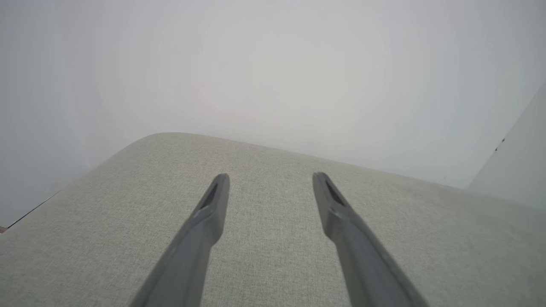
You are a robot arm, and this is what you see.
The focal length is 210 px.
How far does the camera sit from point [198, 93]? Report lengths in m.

Roughly 0.61 metres

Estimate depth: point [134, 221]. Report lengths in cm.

Roughly 25 centimetres

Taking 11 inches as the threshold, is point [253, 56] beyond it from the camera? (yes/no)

Yes

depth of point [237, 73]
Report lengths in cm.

Roughly 58 centimetres

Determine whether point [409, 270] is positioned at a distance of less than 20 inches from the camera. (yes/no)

Yes

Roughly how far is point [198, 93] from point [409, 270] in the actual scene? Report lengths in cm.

Roughly 60 centimetres

